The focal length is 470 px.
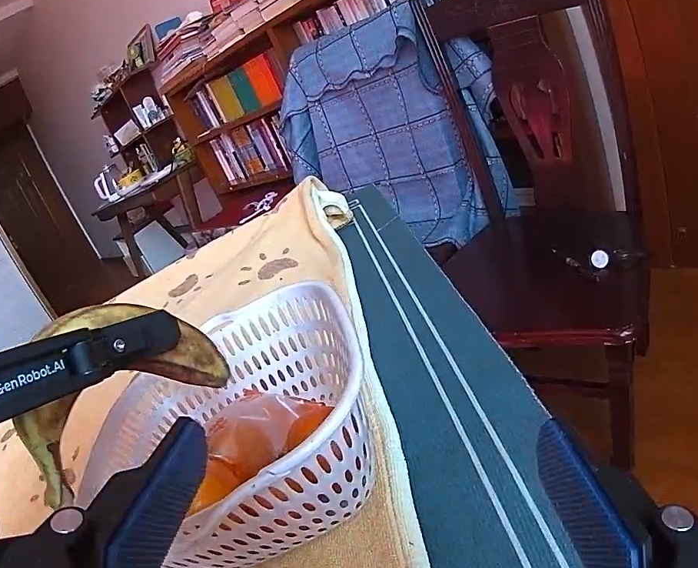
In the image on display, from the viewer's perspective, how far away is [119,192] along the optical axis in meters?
2.311

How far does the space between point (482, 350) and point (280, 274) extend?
0.813 ft

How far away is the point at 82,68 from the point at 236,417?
3.651 meters

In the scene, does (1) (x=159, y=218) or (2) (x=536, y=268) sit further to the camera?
(1) (x=159, y=218)

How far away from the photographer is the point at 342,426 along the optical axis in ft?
0.559

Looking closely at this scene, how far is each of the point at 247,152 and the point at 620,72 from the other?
4.965 feet

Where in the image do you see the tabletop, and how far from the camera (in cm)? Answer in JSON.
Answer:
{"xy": [450, 378], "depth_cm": 28.5}

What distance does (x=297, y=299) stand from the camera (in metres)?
0.292

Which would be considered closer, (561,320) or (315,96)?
(561,320)

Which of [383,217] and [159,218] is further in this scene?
[159,218]

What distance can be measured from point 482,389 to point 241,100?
1.779 meters

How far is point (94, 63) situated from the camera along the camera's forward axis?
8.839 feet

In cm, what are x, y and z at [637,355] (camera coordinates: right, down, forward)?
(73.2, 17.7, 103.5)

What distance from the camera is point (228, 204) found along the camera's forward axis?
1.939m

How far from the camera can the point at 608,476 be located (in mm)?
80

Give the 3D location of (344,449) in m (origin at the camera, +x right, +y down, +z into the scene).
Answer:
(-0.002, 0.064, 0.175)

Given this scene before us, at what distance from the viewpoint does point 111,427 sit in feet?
0.841

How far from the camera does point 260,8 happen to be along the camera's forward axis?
4.262 feet
